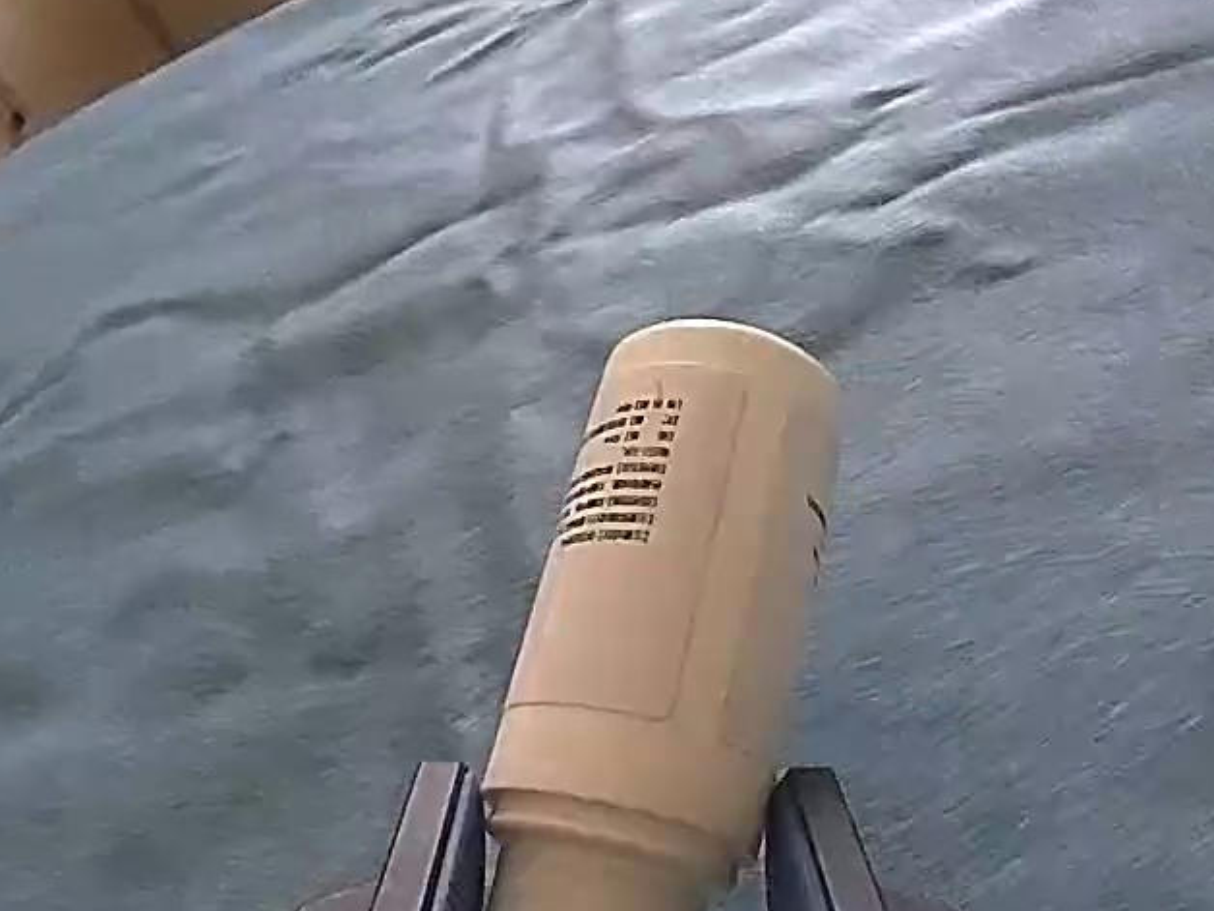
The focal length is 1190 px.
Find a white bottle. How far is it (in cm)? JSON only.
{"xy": [638, 737], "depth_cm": 11.0}
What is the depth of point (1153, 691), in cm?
13.8
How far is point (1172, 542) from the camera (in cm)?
15.0
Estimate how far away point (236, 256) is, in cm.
33.0
